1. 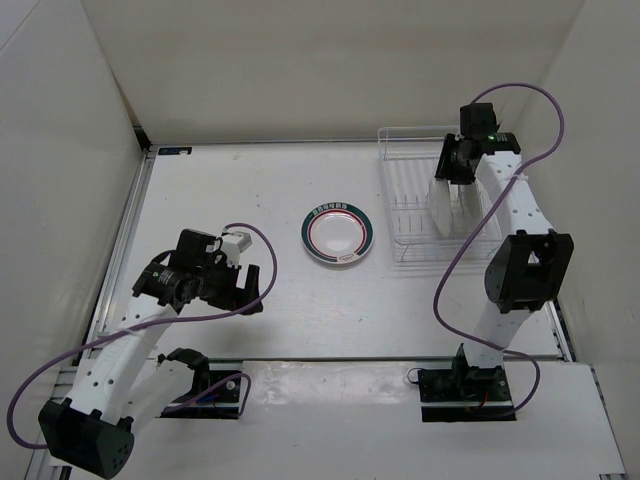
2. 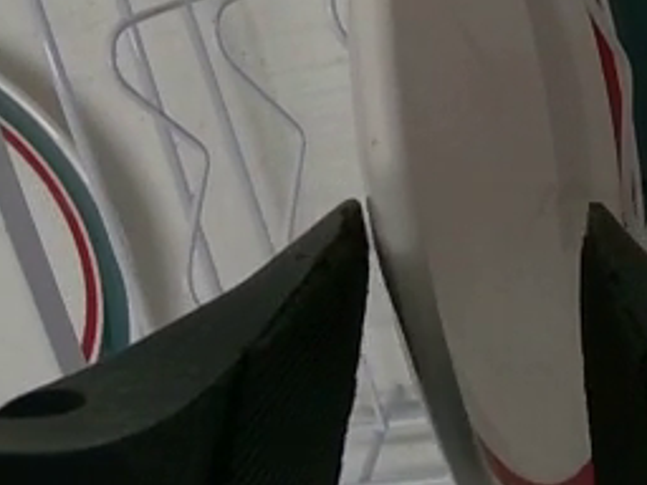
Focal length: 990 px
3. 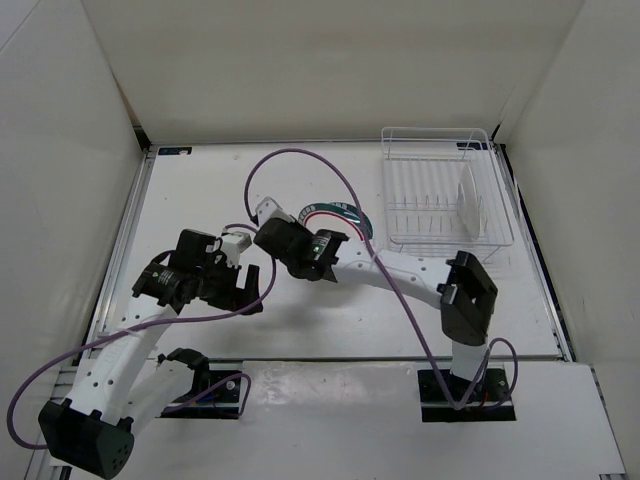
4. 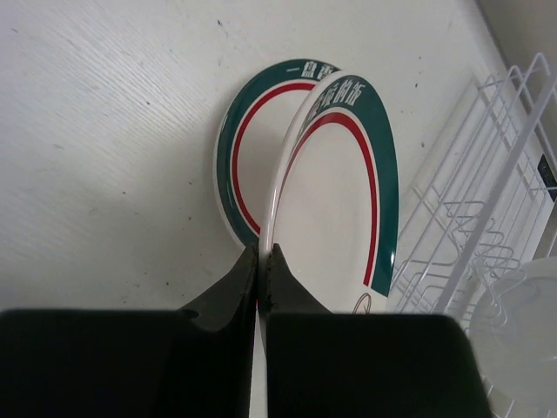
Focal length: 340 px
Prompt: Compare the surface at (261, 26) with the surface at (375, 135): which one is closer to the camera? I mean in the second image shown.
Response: the surface at (375, 135)

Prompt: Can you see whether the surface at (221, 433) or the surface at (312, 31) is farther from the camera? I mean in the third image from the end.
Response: the surface at (312, 31)

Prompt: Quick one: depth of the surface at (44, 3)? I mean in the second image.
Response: about 0.358 m

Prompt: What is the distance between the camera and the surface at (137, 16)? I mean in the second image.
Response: about 0.346 m

